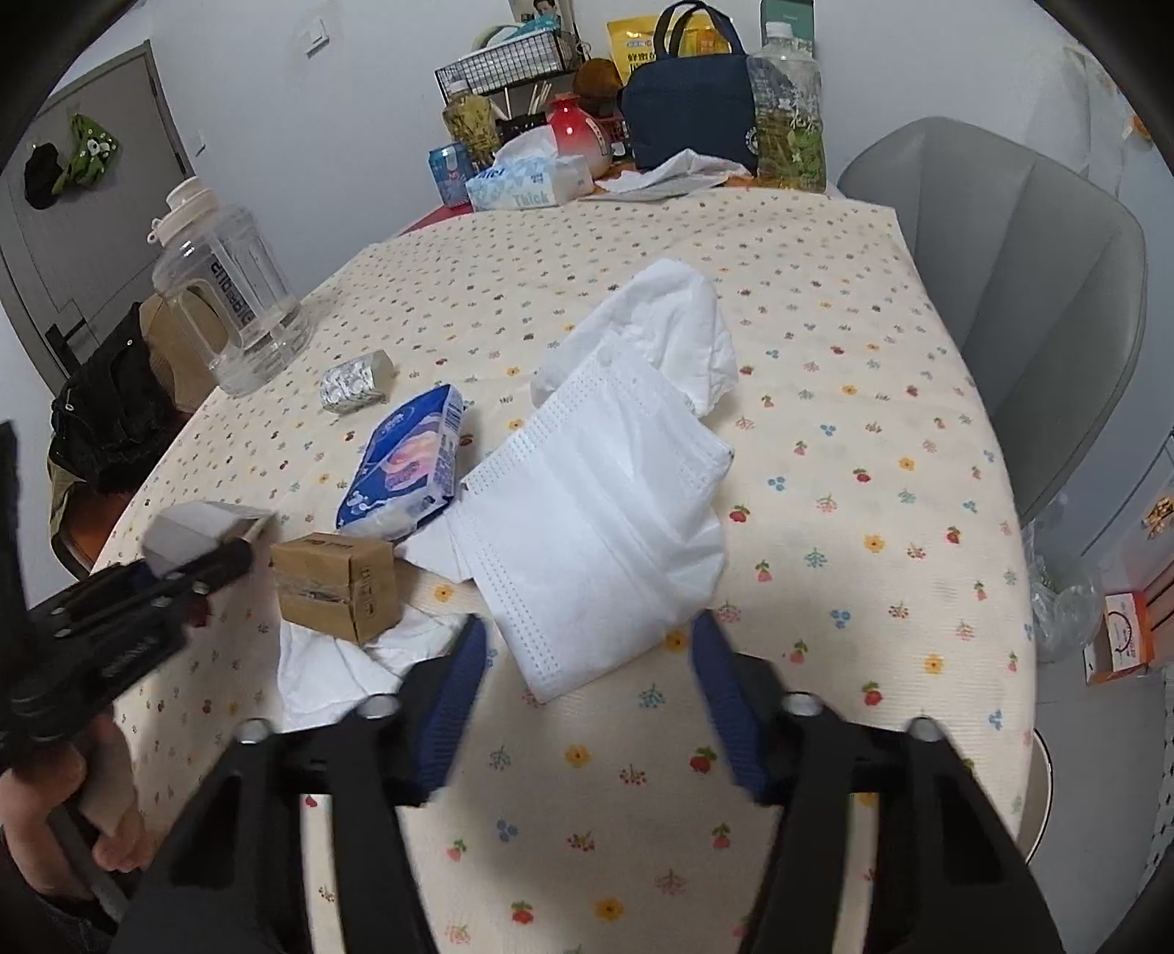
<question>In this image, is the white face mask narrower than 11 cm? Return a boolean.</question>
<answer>true</answer>
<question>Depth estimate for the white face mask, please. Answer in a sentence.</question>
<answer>It's about 15.0 cm away.</answer>
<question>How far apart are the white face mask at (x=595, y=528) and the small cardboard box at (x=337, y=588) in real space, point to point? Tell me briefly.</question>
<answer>About 9.1 cm.</answer>
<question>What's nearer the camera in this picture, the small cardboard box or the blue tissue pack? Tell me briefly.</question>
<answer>The small cardboard box, it seems.</answer>
